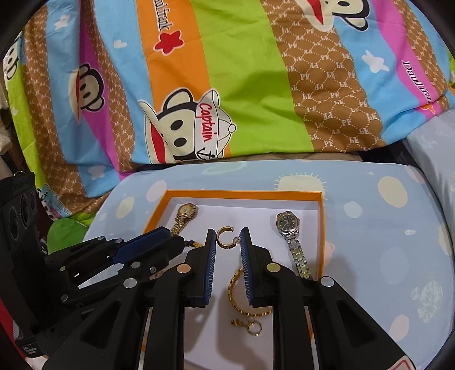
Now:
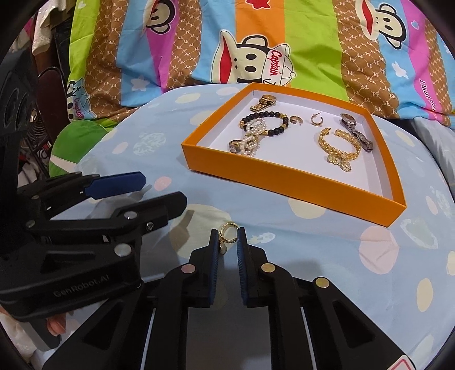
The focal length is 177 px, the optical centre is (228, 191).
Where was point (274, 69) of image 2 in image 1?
[207, 130]
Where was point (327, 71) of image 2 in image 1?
[274, 106]
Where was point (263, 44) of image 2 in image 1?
[188, 99]
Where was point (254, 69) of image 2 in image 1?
[184, 141]
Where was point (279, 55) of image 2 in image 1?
[209, 107]
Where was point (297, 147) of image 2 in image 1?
hidden
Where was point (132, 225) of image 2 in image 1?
on the gripper
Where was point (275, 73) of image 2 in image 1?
[209, 136]
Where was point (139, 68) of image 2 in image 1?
[89, 158]
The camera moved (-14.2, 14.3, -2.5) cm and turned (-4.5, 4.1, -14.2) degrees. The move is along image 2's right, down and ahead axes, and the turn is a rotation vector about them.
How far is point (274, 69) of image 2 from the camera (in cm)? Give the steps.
Same point in image 1: (207, 130)
Lens distortion: too large to triangulate
Depth ≈ 34.4 cm
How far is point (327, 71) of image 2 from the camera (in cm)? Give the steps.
Same point in image 1: (274, 106)
Lens distortion: too large to triangulate
Depth ≈ 30.7 cm
